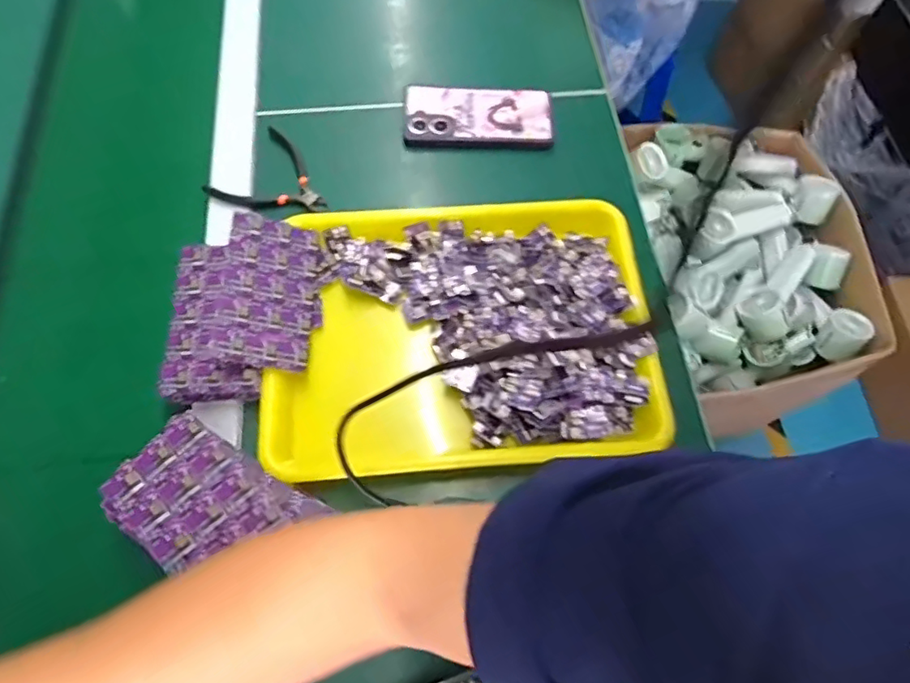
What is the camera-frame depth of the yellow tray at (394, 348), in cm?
52.1
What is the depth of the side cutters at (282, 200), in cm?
59.1
